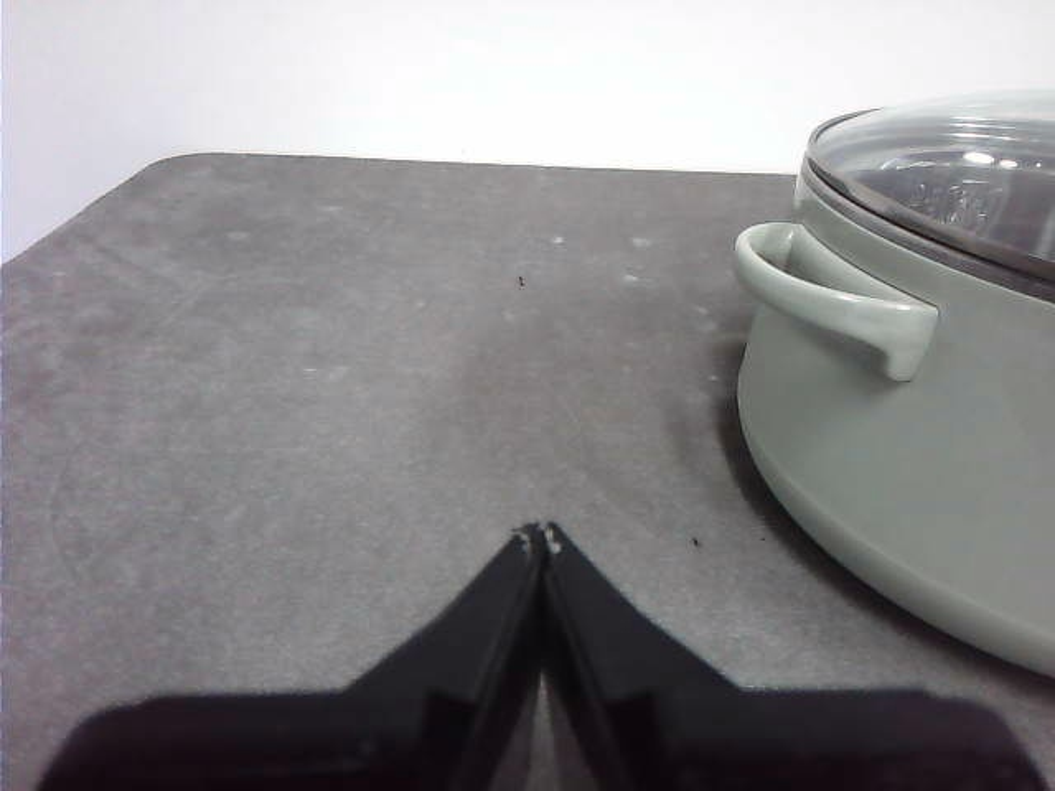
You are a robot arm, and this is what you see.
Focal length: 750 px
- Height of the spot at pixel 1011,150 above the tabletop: 5.2in
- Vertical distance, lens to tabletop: 8.4in
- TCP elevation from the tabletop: 4.7in
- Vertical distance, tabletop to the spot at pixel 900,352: 4.3in
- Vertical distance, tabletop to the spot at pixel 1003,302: 5.2in
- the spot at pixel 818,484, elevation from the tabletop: 1.7in
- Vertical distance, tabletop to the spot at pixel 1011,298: 5.2in
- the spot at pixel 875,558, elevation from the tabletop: 1.3in
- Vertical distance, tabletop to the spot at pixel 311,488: 0.0in
